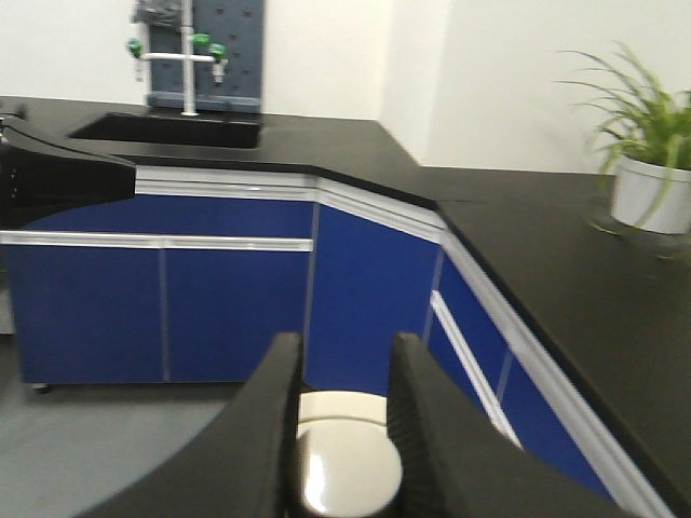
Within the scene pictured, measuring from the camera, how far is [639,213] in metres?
1.061

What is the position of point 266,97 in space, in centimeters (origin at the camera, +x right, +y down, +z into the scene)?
(-29.7, -54.7, 203.4)

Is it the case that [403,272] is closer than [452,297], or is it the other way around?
[452,297]

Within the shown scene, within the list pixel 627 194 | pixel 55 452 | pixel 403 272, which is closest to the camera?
pixel 627 194

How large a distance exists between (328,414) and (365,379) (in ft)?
4.506

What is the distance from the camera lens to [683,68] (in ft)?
4.551

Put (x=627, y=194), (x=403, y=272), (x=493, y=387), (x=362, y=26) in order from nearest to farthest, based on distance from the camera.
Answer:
(x=493, y=387) → (x=627, y=194) → (x=403, y=272) → (x=362, y=26)

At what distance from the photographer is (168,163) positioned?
1327mm

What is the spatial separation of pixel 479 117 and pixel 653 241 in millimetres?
554

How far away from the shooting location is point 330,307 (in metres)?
1.482

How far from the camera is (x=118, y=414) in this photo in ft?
5.122

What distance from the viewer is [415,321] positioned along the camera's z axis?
1299 mm

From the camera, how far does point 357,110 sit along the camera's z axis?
2089 millimetres

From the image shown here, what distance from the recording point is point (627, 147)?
43.43 inches

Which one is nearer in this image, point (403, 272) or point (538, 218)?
point (538, 218)

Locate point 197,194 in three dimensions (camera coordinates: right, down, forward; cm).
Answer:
(-38.0, -11.9, 137.6)

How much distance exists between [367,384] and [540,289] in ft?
2.600

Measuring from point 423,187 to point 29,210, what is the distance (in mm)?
1009

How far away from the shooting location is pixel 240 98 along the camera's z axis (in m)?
1.966

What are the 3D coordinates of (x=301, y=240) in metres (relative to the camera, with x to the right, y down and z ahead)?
(-0.117, -0.001, 1.463)

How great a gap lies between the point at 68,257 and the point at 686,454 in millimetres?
1398

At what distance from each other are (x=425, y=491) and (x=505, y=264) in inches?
32.38

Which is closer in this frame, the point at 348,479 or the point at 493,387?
the point at 348,479
